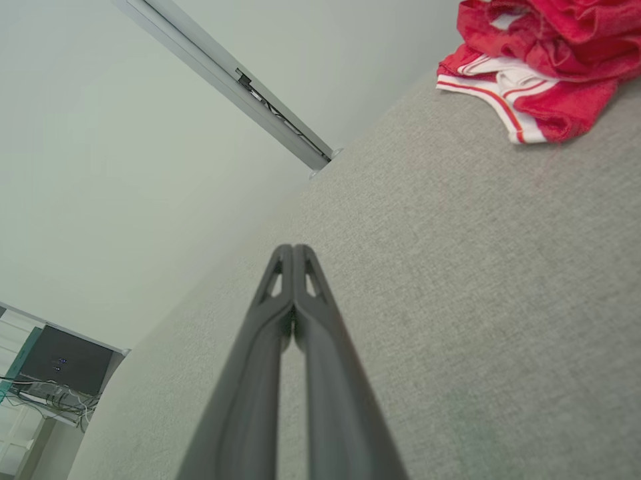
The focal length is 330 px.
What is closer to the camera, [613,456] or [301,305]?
[301,305]

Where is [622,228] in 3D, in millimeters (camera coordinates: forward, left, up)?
(153, -137, 5)

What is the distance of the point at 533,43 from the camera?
221 mm

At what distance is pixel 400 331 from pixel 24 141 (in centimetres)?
85.9

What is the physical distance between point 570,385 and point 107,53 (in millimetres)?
761

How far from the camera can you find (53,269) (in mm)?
877

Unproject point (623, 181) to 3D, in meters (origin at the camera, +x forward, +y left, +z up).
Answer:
(0.162, -0.146, 0.028)

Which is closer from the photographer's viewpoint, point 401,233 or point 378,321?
point 378,321

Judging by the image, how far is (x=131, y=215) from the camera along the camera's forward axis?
0.78 m

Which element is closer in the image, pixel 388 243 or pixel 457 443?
pixel 457 443

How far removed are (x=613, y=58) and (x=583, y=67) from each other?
14 millimetres

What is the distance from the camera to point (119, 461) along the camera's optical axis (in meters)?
0.40

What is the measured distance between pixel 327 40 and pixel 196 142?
331 millimetres

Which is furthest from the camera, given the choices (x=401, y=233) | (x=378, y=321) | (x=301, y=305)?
(x=401, y=233)

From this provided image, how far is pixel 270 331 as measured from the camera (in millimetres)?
72

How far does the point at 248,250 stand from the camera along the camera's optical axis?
17.96 inches

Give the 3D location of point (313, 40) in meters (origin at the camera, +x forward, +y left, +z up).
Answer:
(0.580, 0.014, 0.363)

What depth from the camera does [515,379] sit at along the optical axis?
153mm

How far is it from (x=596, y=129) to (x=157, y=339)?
0.62 m

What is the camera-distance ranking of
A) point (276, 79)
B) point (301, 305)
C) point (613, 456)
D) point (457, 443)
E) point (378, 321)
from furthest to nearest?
1. point (276, 79)
2. point (378, 321)
3. point (457, 443)
4. point (613, 456)
5. point (301, 305)

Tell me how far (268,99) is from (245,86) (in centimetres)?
5.0

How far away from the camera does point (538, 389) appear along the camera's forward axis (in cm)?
14.5

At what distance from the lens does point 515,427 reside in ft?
0.47
